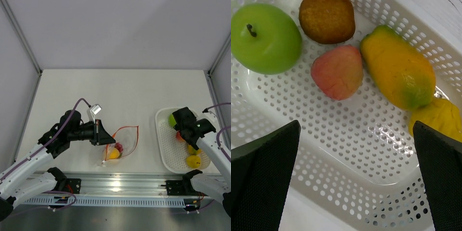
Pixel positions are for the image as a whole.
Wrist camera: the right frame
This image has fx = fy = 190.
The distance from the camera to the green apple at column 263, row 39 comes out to 20.3 cm.
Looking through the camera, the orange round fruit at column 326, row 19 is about 21.3 cm away.
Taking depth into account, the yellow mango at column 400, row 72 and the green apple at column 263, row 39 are 14.9 cm apart.
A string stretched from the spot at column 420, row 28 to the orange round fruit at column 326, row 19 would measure 10.3 cm.
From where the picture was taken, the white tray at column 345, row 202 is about 24.9 cm away.
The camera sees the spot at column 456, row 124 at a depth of 21.3 cm.
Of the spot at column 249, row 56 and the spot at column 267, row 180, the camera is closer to the spot at column 267, row 180.
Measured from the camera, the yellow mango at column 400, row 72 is 19.7 cm away.
